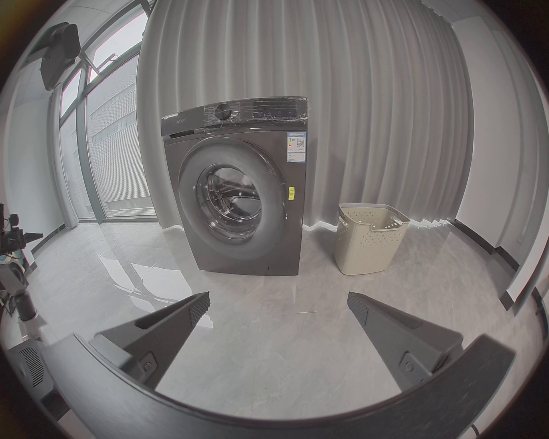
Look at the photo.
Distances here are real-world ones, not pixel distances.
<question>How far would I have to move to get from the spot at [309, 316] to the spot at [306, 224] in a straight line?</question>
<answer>805 millimeters</answer>
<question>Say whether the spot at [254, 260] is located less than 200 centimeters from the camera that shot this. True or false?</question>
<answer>true</answer>
